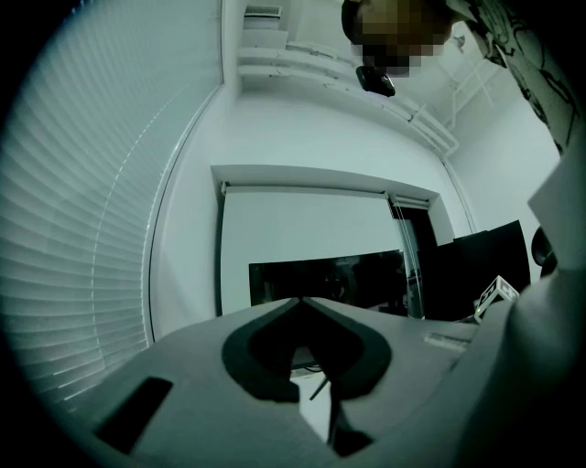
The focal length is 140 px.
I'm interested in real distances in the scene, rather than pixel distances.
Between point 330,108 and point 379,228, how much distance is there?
1316mm

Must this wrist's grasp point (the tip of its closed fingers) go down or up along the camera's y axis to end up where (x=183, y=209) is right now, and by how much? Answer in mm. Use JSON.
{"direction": "up", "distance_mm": 138}

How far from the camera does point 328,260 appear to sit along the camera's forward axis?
1.409ft

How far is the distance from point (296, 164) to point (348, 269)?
63.3 cm

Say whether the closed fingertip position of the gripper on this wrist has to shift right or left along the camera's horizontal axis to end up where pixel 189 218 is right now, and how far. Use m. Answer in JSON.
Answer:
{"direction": "left", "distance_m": 0.434}

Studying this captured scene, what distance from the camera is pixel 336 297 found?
406 mm

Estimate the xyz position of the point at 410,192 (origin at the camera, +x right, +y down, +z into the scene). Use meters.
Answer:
(1.105, -0.385, 1.076)

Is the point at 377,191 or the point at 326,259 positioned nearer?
the point at 326,259

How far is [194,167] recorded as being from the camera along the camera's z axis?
48.5cm

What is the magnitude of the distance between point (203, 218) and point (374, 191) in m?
1.226

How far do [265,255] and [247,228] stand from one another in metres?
0.180

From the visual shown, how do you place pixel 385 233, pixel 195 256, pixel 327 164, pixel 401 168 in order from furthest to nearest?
pixel 401 168 > pixel 385 233 > pixel 327 164 > pixel 195 256

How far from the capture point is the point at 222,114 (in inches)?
27.02

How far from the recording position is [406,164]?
1076 millimetres

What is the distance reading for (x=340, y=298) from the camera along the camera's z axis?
40.8 centimetres

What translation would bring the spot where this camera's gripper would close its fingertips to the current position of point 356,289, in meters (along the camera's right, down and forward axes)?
(0.197, 0.139, 0.314)

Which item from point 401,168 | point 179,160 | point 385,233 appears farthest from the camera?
point 401,168

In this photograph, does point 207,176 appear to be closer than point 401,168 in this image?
Yes

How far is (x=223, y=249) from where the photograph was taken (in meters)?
0.685

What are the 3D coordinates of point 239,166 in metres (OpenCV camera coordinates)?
(-0.313, -0.367, 0.699)

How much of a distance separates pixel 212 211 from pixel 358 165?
99.9 cm

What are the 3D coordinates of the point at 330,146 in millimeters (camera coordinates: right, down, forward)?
(246, -614, 881)

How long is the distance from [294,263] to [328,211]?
1.852ft

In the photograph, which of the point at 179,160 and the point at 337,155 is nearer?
the point at 179,160

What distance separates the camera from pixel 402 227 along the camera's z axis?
4.137 ft

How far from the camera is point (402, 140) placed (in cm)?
129.4

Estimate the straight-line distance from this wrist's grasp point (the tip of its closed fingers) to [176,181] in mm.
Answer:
540
